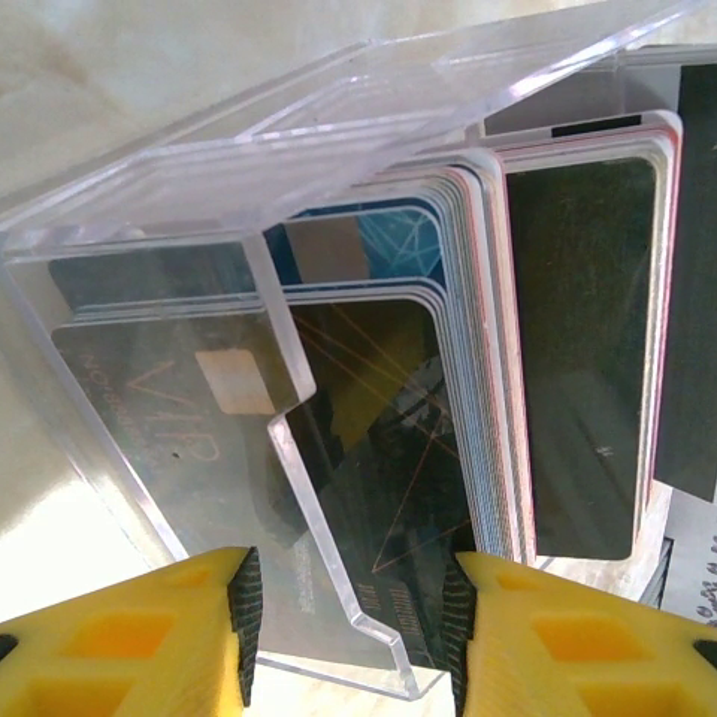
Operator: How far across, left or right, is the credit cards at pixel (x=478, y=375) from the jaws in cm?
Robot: 1.6cm right
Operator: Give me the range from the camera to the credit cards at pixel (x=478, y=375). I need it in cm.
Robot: Around 7.5cm
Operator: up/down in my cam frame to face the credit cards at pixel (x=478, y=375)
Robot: Up
